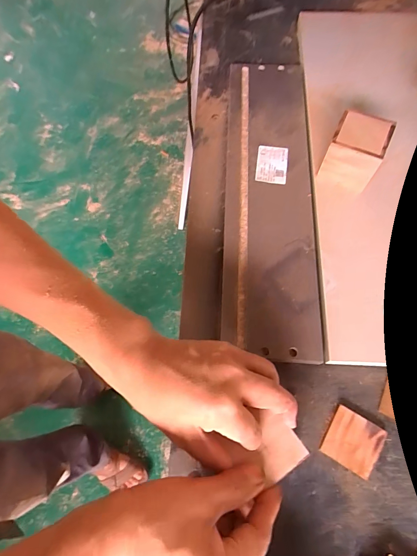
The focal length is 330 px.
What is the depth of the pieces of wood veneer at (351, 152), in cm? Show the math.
Edges: (373, 116), (341, 189)
Real size ~ 9.7 cm
Size in the image = sqrt((373 - 341)**2 + (189 - 116)**2) = 80 px
Distance = focal length * real size / size in the image = 330 * 9.7 / 80 = 40.0 cm
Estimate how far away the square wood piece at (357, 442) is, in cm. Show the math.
Edges: (327, 427), (378, 457)
Real size ~ 6.0 cm
Size in the image = sqrt((378 - 327)**2 + (457 - 427)**2) = 59 px
Distance = focal length * real size / size in the image = 330 * 6.0 / 59 = 33.6 cm
